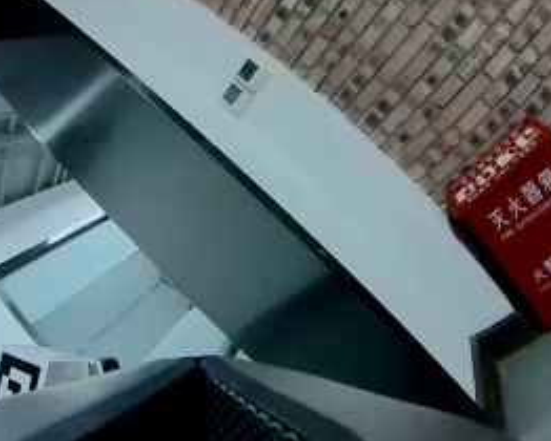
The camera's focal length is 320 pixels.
**Question:** How far into the scene is pixel (354, 234), counting from the camera?
**Answer:** 109.9 cm

**Question:** Give an estimate of the distance between pixel (47, 236) and pixel (425, 269).
**Answer:** 409.3 cm

**Question:** How far does pixel (141, 59) sit from pixel (406, 64)?
**Answer:** 93.4 cm

**Question:** Would pixel (47, 236) be farther from the viewpoint than pixel (141, 59)? Answer yes or no.
**Answer:** Yes

**Question:** Length of the straight line joining pixel (247, 51) and pixel (354, 234)?
**Answer:** 72.6 cm

**Question:** Quick one: depth of pixel (406, 64)?
**Answer:** 99.1 cm

**Question:** Tell me how far into the scene pixel (32, 265) sits, measured from the camera.
**Answer:** 300.6 cm

**Question:** What's the distance from my viewpoint to pixel (425, 269)?
**Answer:** 106.6 cm

